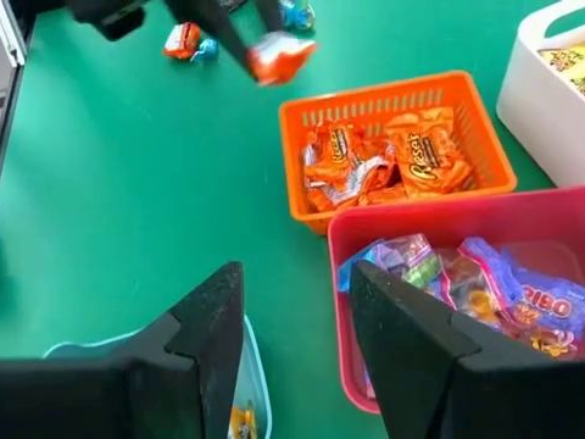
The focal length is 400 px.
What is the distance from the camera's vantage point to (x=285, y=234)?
0.343m

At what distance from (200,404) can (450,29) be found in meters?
0.467

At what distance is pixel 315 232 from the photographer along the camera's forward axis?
1.077 feet

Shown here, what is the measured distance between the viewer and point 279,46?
0.248m

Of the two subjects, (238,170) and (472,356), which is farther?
(238,170)

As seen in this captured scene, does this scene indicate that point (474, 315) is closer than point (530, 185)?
Yes

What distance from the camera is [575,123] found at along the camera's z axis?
287mm

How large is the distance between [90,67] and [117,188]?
7.97 inches

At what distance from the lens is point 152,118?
42.5 cm

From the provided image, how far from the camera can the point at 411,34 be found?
16.99 inches

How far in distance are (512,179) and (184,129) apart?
0.987 feet

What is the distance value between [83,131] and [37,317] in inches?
8.38

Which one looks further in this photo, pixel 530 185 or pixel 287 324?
pixel 530 185

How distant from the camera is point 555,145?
31.4cm

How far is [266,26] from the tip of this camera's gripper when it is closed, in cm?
20.3

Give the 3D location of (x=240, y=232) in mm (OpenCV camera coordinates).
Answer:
(-46, 11, 349)

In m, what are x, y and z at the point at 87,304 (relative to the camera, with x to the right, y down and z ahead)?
(-0.181, 0.074, 0.333)

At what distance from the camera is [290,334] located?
11.98 inches

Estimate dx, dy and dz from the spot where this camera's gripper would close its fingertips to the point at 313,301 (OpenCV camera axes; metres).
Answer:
(0.015, 0.046, 0.204)

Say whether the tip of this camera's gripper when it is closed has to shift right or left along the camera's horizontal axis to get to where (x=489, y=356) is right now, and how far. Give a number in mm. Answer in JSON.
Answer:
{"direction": "right", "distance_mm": 28}

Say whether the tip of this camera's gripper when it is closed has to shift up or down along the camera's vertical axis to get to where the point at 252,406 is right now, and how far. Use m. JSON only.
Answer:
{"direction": "down", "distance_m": 0.113}

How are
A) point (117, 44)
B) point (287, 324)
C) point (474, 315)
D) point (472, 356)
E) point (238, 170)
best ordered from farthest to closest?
1. point (117, 44)
2. point (238, 170)
3. point (287, 324)
4. point (474, 315)
5. point (472, 356)

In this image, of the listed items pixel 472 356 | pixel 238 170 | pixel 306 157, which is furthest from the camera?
pixel 238 170

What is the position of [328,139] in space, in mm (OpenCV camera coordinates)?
(29, -66, 332)

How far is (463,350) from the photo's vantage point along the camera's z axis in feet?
0.206

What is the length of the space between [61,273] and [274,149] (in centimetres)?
23.2

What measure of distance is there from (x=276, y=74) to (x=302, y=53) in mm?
22
